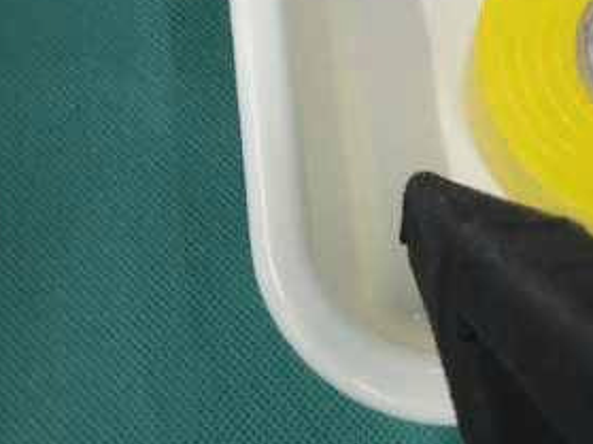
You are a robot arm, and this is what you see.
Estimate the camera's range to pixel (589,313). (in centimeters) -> Its depth is about 10.4 cm.
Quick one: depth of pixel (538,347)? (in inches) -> It's about 4.4 in away.
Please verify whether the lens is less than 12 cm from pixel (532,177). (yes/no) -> No.
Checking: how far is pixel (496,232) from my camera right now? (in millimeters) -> It's about 127 mm away.
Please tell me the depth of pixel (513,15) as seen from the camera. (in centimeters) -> That's 26.9 cm.
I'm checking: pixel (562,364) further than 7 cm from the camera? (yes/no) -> Yes.
